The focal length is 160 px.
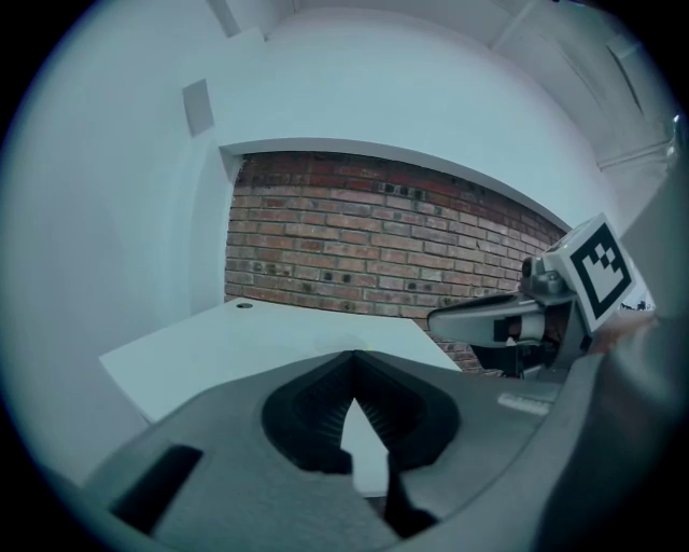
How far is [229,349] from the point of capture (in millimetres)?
298

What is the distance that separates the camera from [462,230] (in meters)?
0.643

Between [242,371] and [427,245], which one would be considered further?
[427,245]

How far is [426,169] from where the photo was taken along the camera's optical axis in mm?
613

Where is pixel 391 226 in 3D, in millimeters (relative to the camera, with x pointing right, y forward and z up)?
(181, 641, 199)

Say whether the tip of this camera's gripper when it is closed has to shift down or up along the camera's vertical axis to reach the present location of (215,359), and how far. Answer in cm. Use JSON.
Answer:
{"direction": "down", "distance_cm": 11.8}

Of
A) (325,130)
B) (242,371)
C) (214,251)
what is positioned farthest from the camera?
(214,251)

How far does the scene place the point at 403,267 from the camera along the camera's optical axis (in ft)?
2.150

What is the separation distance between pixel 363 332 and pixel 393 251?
1.130ft

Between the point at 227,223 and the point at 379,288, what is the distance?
736mm

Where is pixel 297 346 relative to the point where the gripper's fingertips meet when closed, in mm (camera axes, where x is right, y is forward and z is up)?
(-131, 267, -125)

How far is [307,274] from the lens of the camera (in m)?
0.653

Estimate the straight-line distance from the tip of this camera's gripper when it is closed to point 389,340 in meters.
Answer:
0.407

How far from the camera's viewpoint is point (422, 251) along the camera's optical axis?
650 millimetres

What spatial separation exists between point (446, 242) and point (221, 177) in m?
1.015

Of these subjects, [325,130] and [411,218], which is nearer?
[325,130]

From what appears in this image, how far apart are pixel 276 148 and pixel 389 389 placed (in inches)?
31.28

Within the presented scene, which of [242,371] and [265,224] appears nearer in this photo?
[242,371]

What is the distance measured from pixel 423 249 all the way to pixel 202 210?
90.7 centimetres

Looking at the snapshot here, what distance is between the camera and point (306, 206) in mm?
629

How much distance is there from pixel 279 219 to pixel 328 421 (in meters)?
0.698

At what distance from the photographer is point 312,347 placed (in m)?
0.382

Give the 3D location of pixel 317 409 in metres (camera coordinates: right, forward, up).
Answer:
(-0.014, 0.063, -0.063)

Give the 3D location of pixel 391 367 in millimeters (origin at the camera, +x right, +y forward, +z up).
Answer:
(25, 82, -51)

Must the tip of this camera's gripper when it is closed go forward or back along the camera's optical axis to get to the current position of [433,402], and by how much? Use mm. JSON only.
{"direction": "back", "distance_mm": 63}

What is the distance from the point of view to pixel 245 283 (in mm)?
649

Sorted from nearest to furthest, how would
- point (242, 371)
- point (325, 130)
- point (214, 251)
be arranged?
point (242, 371) < point (325, 130) < point (214, 251)
